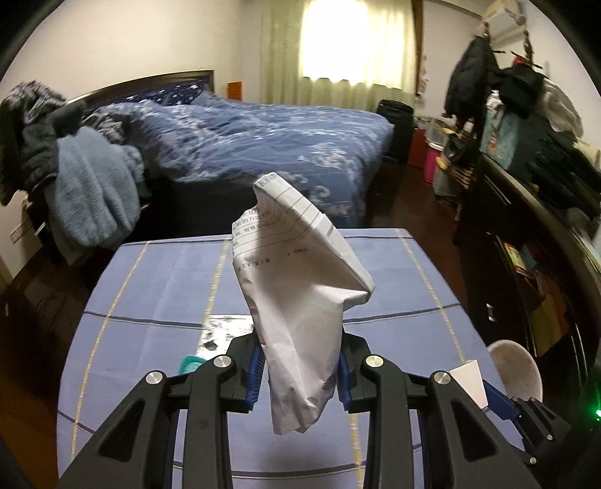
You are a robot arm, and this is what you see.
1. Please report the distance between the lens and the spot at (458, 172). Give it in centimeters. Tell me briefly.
The z-distance from the camera to the spot at (458, 172) is 135.5 cm.
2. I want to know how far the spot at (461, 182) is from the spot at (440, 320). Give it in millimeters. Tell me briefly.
distance from the spot at (461, 182) to the spot at (440, 320) is roughly 1657 mm
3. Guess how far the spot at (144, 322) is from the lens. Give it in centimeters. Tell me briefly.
The camera is separated from the spot at (144, 322) by 24.3 cm.
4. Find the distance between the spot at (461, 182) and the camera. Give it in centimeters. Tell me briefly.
The spot at (461, 182) lies at roughly 135.4 cm from the camera.
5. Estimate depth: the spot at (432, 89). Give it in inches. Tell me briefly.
Measured from the camera, the spot at (432, 89) is 72.5 in away.
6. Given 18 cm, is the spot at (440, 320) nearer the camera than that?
no
